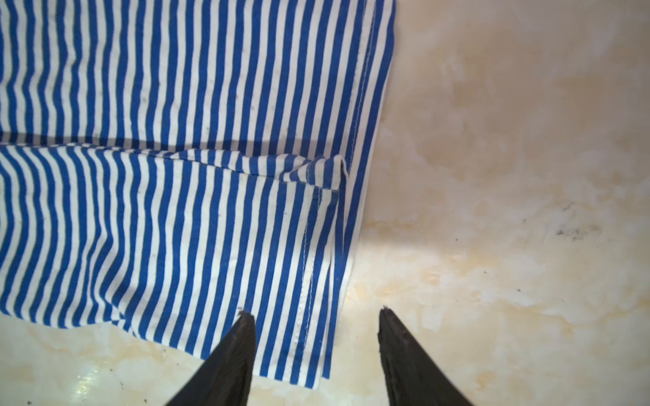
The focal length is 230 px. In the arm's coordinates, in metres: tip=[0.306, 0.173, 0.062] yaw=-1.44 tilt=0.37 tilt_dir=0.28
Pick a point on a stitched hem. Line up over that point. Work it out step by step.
Stitched hem: at (309, 245)
Spot straight below the gripper: (318, 269)
Offset right in the picture ≈ -0.006 m
Offset up in the picture ≈ 0.015 m
Picture right, in the arm's axes = (cos(yaw), sin(yaw)) = (cos(-1.44), sin(-1.44)) = (0.130, -0.991)
Picture up, in the arm's axes = (-sin(yaw), cos(yaw)) = (0.991, 0.130)
Move = offset right * picture right + offset up * picture up = -0.006 * (0.130, -0.991) + 0.015 * (0.991, 0.130) = (0.014, 0.008) m
Goal = tip + move = (0.306, 0.173) + (0.014, 0.008) = (0.320, 0.181) m
Length of the move = sqrt(0.014^2 + 0.008^2) = 0.016 m
Already lined up (within 0.02 m)? 0.016 < 0.02, so yes
